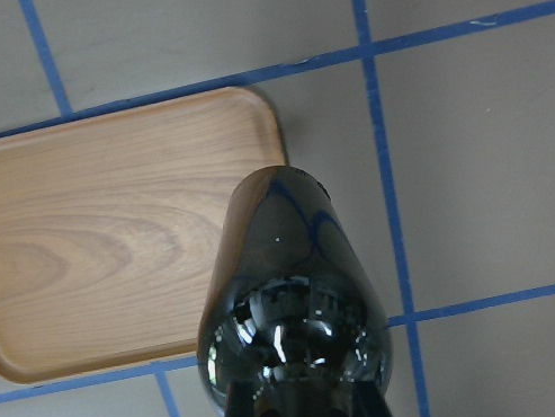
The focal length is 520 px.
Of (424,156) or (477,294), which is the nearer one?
(424,156)

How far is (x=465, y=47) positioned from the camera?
1.364 feet

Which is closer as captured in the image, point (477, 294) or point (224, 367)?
point (224, 367)

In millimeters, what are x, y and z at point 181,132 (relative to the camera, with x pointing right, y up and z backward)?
(-78, 62, -426)

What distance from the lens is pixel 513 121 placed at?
17.08 inches

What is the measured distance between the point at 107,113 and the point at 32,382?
0.874 ft

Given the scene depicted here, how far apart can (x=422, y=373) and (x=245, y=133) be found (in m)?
0.28

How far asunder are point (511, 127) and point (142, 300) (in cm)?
34.9

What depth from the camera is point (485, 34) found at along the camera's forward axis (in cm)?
41.3

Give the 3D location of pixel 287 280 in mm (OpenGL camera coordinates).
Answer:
(4, -25, -182)

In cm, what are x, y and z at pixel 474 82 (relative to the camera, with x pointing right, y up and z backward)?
(15.6, 10.0, -42.4)

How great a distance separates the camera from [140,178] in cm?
43.6

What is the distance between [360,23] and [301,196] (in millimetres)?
196

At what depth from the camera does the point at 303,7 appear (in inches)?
15.87

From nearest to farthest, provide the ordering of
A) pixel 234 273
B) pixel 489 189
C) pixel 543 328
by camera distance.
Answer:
1. pixel 234 273
2. pixel 489 189
3. pixel 543 328

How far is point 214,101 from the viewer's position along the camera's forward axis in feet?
1.38

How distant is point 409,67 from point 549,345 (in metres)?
0.30

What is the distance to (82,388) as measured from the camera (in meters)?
0.50

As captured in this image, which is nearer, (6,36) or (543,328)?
(6,36)

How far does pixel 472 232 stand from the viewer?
18.15 inches

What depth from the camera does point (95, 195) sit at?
17.29 inches

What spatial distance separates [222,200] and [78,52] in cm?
16.2

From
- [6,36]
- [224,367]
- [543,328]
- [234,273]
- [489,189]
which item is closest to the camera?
[224,367]
